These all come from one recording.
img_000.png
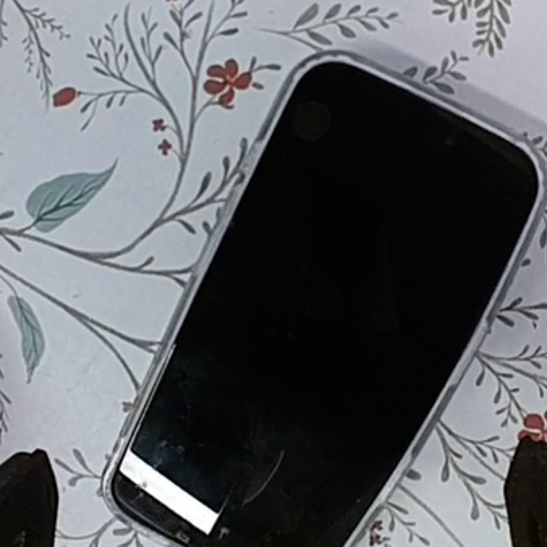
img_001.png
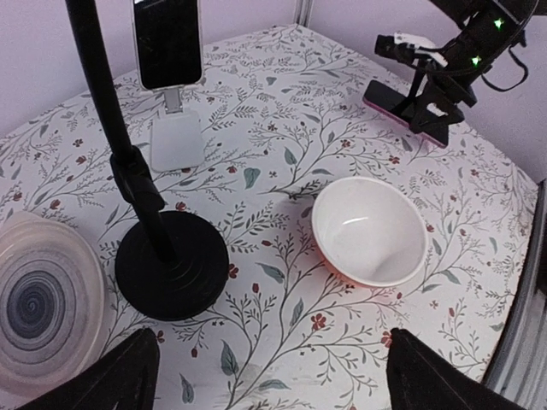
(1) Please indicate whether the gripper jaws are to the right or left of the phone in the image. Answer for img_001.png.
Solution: right
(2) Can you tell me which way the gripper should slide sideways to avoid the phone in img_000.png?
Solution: left
